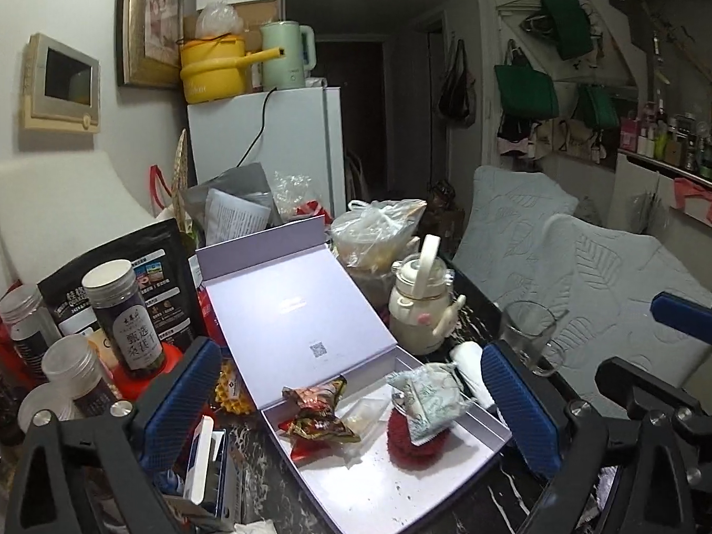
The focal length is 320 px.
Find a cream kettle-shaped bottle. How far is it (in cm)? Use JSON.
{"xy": [423, 307], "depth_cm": 46.5}
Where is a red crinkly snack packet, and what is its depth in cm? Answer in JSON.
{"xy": [321, 417], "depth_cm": 33.3}
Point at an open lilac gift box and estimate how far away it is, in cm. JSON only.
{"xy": [376, 496], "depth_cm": 29.1}
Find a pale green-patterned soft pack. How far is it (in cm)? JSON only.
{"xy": [429, 404], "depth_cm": 32.7}
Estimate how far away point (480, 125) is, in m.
1.904
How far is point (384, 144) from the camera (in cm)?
393.8
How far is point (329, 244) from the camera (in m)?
0.597
